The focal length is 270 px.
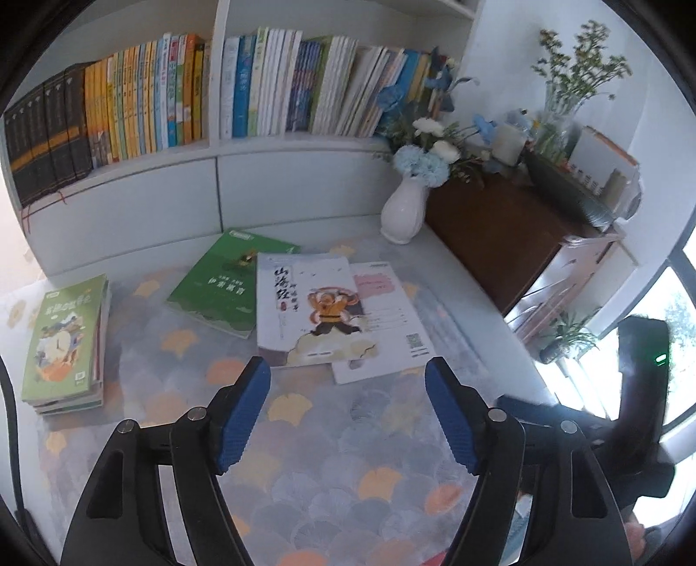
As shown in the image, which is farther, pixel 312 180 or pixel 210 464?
pixel 312 180

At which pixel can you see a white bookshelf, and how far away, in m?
(209, 152), 0.350 m

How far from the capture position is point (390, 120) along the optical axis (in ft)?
1.459

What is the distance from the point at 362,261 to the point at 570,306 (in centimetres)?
137.2

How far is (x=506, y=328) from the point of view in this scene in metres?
0.437

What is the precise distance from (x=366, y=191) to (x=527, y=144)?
1.206 feet

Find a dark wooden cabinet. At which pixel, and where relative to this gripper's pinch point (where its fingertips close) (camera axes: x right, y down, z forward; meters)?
[513, 235], offset (0.310, -0.136, 0.283)

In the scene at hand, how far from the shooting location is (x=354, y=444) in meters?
0.263

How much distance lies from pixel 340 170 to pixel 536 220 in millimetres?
376

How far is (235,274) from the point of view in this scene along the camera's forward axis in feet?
1.295

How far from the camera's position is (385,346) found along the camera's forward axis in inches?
14.02

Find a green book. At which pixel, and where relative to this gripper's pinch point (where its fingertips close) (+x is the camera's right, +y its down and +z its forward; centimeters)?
(222, 287), offset (-18.7, -4.0, 24.3)

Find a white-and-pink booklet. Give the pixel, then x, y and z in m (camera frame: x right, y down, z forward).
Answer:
(389, 322), at (0.063, 0.046, 0.385)

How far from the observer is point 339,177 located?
492 mm

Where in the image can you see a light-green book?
(62, 340)

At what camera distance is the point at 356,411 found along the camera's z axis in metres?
0.290

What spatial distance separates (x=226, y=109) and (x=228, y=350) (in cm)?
38.0

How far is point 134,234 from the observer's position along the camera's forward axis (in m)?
0.379

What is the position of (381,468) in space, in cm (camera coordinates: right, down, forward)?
(4.0, 19.9, 24.9)

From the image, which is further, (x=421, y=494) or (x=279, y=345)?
(x=279, y=345)

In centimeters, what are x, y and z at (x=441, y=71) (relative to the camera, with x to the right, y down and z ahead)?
(16.4, -37.5, 32.1)

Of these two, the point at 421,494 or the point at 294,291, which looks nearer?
the point at 421,494
